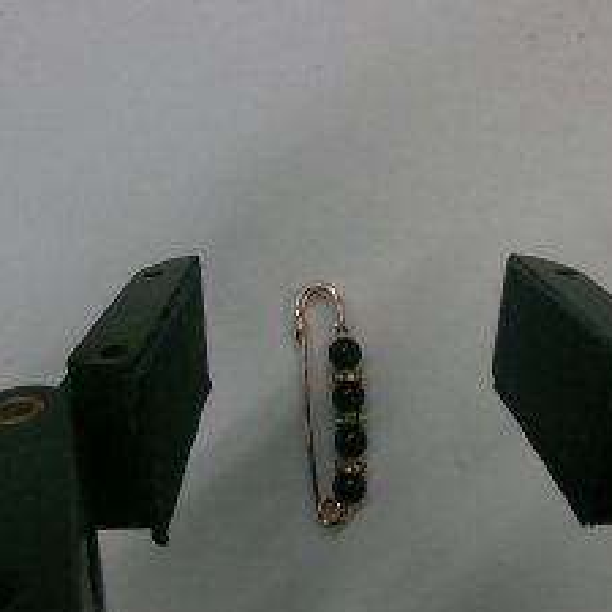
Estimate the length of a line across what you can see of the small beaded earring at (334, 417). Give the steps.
Physical size ≈ 5.8 cm
Opposite edges: (324, 283), (343, 521)
Apparent size = √((343 − 324)² + (521 − 283)²) = 239 px
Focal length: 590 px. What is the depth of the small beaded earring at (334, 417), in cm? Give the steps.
Depth = focal length × physical size / apparent size = 590 × 5.8 / 239 = 14.3 cm
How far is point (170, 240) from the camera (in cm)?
15.2
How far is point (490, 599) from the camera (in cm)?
13.3
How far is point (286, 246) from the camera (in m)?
0.152
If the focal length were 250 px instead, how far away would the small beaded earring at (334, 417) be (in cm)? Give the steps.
Depth = focal length × physical size / apparent size = 250 × 5.8 / 239 = 6.1 cm
